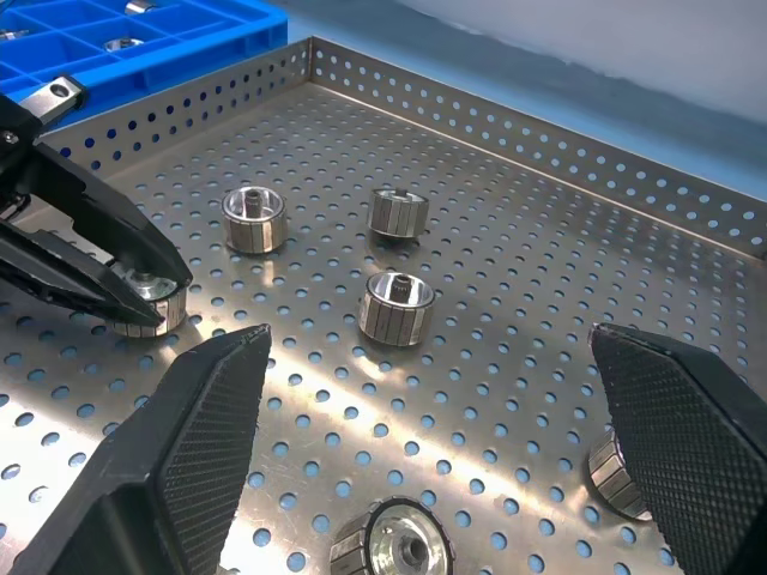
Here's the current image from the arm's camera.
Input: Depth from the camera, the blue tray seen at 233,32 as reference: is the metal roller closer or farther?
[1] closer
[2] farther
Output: [1] closer
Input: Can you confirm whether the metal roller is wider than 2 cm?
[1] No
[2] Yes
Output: [2] Yes
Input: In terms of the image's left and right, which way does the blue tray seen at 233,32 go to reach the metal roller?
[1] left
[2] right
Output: [2] right
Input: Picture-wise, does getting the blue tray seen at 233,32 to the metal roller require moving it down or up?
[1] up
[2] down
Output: [2] down
